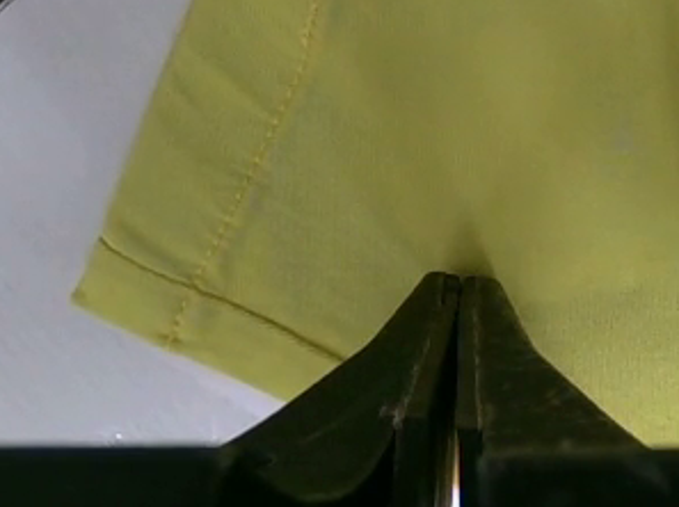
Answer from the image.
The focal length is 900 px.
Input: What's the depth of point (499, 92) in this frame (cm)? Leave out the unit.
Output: 13.5
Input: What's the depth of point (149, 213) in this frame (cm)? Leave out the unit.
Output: 16.1
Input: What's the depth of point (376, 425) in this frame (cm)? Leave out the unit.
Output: 8.6
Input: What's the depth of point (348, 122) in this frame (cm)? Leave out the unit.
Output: 14.3
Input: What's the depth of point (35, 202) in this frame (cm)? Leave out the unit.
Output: 16.8
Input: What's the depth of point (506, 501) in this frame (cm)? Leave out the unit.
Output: 3.3
